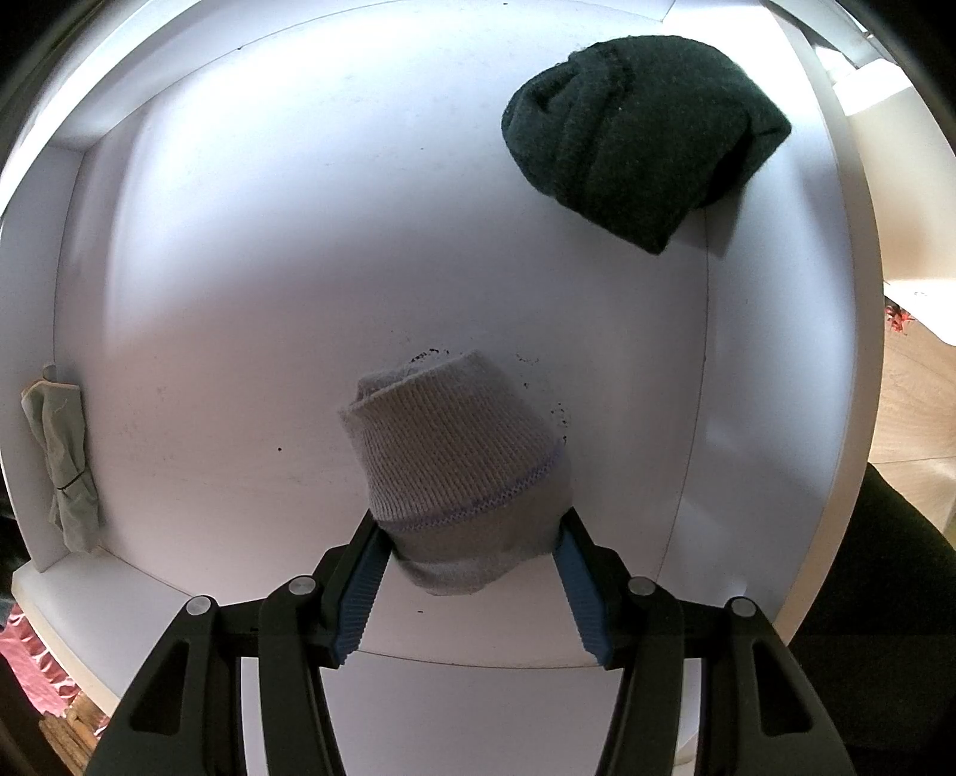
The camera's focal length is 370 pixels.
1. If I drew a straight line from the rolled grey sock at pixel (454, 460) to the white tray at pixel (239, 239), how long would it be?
15.6 cm
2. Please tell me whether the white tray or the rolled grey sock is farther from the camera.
the white tray
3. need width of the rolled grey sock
5.9 cm
